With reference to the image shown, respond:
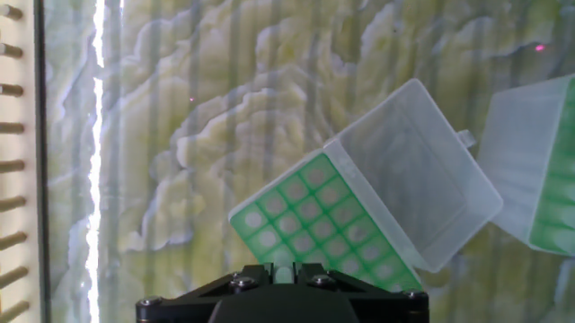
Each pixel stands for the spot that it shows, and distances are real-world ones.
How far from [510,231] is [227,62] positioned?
0.295m

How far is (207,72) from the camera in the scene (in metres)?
0.411

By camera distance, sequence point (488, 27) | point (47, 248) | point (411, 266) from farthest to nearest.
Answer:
point (47, 248)
point (488, 27)
point (411, 266)

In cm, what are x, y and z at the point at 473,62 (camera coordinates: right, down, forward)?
(18.1, -9.4, 40.2)

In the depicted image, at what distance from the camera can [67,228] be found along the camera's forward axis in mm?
431

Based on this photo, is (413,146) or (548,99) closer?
(548,99)

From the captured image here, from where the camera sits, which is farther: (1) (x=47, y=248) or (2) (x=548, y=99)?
(1) (x=47, y=248)

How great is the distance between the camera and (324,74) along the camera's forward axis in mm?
408

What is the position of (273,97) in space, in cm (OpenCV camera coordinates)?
(-1.7, -6.1, 41.1)

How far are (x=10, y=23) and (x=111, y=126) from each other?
0.138 metres

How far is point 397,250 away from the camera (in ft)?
0.945

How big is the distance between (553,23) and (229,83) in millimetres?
324

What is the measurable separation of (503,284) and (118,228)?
40.7 cm

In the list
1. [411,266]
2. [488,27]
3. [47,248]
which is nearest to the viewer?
[411,266]

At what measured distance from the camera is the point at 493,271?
42.3 centimetres

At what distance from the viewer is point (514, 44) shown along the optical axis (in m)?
0.399

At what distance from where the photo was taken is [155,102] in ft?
1.362

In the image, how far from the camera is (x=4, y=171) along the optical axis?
0.391 metres

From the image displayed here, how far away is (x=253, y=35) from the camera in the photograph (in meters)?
0.406

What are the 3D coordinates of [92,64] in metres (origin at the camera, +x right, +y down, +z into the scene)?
(-0.199, -0.095, 0.413)

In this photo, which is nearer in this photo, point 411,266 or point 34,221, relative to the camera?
point 411,266

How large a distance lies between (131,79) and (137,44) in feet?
0.116

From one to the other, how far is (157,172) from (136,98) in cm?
7.9
